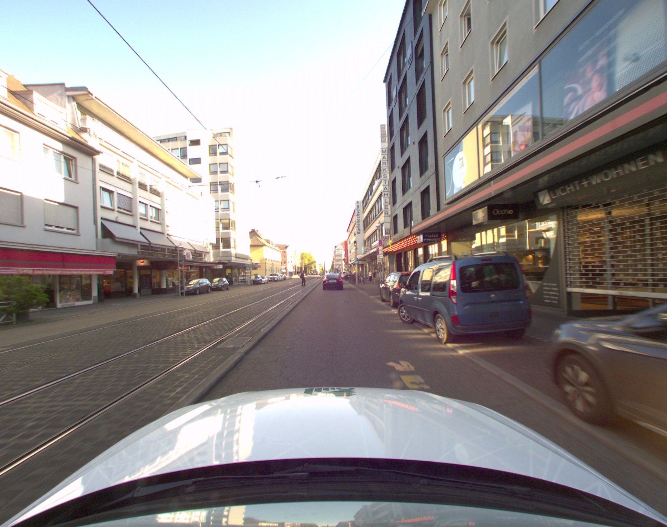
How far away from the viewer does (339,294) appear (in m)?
21.2

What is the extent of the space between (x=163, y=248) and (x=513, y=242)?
30.2 metres

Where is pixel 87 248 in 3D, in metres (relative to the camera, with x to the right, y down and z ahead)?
(-16.73, -0.99, 20.48)

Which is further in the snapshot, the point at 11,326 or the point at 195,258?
the point at 195,258

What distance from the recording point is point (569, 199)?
317 inches

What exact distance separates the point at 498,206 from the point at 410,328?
503 centimetres

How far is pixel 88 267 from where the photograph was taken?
18.7 metres

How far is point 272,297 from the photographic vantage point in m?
19.4

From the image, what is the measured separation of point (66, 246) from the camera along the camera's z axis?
1884 cm

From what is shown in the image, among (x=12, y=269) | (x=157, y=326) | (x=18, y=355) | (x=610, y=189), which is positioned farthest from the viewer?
(x=12, y=269)

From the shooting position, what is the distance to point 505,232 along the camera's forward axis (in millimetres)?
15156

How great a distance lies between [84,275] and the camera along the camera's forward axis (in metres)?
18.3

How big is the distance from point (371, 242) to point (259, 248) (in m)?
37.5

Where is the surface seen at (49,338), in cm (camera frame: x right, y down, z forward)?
(-747, 194, 785)

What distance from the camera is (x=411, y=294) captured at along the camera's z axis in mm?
8227

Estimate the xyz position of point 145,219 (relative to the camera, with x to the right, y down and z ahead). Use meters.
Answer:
(-17.41, -4.01, 28.10)

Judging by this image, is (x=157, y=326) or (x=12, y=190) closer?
(x=157, y=326)

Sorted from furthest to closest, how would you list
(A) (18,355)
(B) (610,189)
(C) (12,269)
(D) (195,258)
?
(D) (195,258) > (C) (12,269) > (B) (610,189) > (A) (18,355)

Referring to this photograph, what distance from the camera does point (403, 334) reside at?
7428mm

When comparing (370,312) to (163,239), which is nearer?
(370,312)

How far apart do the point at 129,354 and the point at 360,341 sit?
466 cm

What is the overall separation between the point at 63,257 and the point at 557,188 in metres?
22.7

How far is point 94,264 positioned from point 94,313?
17.9ft
